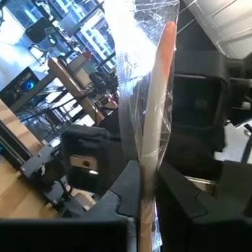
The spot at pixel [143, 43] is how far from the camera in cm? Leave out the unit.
10.3
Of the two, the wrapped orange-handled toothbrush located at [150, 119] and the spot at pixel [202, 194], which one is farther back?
wrapped orange-handled toothbrush located at [150, 119]
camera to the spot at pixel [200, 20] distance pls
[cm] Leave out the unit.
418.9
